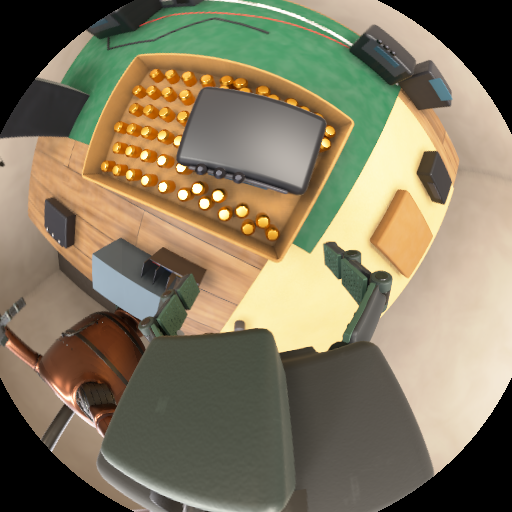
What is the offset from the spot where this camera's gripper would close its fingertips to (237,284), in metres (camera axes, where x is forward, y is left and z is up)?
(0.302, 0.054, -0.066)

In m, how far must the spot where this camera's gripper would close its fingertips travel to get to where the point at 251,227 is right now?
0.198

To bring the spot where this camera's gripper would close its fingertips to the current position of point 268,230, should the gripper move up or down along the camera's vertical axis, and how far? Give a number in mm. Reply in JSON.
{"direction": "up", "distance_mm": 68}

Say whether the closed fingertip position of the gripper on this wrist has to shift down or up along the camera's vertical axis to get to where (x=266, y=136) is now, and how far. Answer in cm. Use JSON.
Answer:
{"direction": "up", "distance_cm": 18.9}

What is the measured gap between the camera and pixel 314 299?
0.502 meters

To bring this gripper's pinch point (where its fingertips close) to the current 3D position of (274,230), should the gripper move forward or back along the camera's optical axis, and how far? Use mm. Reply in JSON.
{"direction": "forward", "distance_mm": 188}

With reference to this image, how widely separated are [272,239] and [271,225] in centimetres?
3.5

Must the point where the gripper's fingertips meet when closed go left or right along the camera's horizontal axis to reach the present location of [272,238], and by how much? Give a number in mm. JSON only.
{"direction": "right", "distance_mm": 34}

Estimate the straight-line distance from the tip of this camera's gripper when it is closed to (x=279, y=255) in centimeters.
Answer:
18.0

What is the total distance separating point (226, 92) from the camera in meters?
0.173

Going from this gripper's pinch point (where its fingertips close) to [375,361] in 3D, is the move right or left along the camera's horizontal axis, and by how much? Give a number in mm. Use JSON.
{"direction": "right", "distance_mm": 31}

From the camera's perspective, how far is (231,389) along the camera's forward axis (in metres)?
0.020

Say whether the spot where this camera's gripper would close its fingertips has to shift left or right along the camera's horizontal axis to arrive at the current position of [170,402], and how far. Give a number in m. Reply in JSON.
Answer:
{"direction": "left", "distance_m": 0.015}

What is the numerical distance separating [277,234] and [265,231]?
0.093 ft

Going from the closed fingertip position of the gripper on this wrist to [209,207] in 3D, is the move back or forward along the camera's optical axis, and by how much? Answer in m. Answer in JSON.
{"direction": "forward", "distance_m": 0.166}

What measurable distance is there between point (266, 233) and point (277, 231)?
2.4 cm

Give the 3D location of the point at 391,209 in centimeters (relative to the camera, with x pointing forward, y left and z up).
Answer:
(37.1, -39.0, 13.4)

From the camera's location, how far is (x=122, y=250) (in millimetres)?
365

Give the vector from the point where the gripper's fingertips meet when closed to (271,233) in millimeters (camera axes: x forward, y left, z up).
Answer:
(191, -32, 62)

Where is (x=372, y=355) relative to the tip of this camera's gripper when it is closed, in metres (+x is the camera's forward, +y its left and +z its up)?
(-0.137, -0.031, -0.014)
